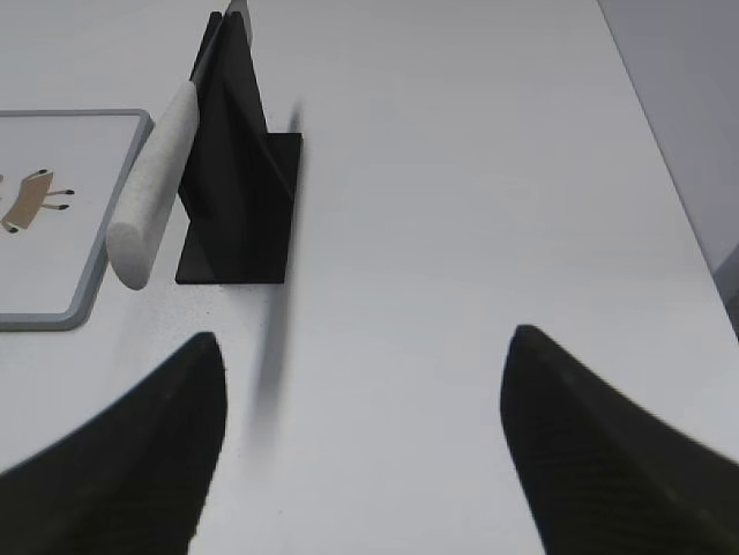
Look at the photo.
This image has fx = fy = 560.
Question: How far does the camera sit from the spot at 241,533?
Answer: The depth is 313 millimetres.

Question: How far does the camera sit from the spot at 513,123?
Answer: The depth is 500 millimetres.

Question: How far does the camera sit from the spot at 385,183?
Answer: The depth is 463 millimetres.

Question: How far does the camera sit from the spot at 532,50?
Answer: The depth is 559 millimetres.

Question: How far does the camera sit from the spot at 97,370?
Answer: The depth is 372 millimetres.

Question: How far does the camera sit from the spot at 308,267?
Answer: The depth is 416 millimetres.

